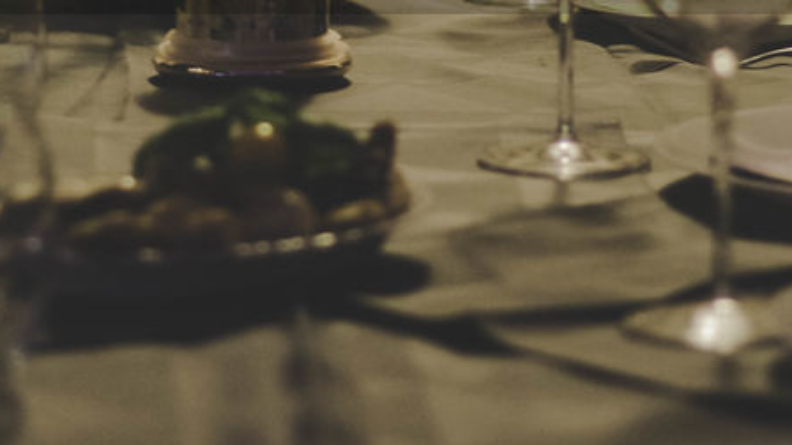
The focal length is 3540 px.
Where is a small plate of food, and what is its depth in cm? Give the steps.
Position in the image: (232, 203)
Opposite edges: (52, 248), (396, 172)
Span in pixels = sqrt((396 - 52)^2 + (248 - 172)^2) = 352 px
True span: about 13.8 cm
Depth = focal length * true span / span in pixels = 3540 * 13.8 / 352 = 138.8 cm
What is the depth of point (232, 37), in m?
1.766
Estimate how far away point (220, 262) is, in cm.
136.3
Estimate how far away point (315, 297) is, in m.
1.390
